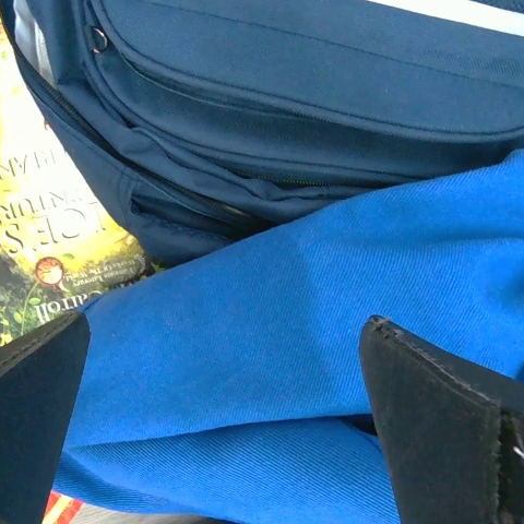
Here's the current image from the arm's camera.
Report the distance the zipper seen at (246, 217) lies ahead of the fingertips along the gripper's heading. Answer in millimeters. Approximately 96 millimeters.
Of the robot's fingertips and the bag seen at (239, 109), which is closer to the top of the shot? The bag seen at (239, 109).
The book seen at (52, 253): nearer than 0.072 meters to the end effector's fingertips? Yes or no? No.
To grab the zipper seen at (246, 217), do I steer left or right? Right.
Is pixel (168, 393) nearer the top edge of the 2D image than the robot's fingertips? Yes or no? No.
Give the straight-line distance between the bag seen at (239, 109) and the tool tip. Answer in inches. Approximately 4.6 inches.
